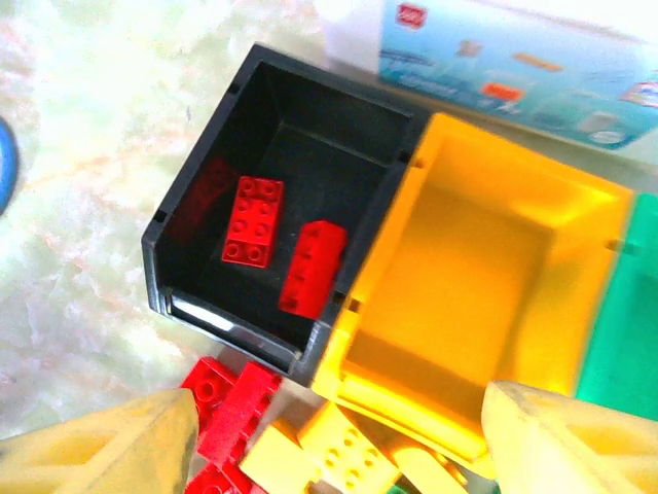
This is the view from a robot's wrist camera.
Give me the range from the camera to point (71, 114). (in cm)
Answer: 33.4 centimeters from the camera.
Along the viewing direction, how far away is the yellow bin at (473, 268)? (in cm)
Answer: 28.8 centimeters, roughly.
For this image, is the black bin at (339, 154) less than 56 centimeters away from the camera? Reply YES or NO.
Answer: YES
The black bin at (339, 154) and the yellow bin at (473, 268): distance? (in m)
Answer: It's about 0.132 meters.
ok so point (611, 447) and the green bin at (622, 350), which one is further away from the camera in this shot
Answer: The green bin at (622, 350) is deeper.
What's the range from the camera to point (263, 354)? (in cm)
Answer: Approximately 25.5 centimeters.
